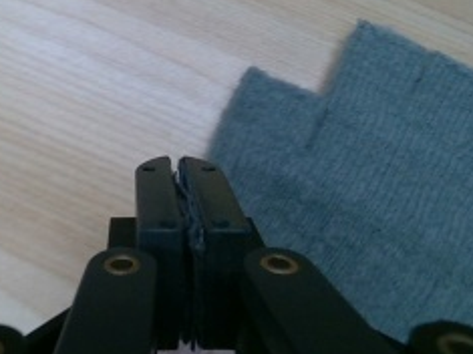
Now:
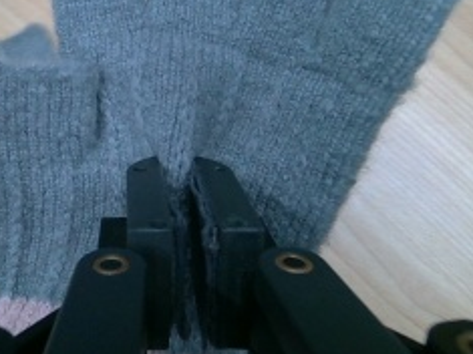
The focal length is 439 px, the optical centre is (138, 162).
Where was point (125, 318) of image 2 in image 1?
on the gripper
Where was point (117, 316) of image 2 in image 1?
on the gripper
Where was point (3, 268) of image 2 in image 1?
out of view
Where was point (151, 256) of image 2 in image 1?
on the gripper
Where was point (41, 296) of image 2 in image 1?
out of view
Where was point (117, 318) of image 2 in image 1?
on the gripper
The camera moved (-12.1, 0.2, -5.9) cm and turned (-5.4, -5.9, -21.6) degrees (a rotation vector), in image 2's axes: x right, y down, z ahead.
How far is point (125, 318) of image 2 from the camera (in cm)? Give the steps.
Match in image 1: it moves with the camera, so can't triangulate
Depth ≈ 5.8 cm
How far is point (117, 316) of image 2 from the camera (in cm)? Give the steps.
Match in image 1: it moves with the camera, so can't triangulate
Depth ≈ 5.8 cm
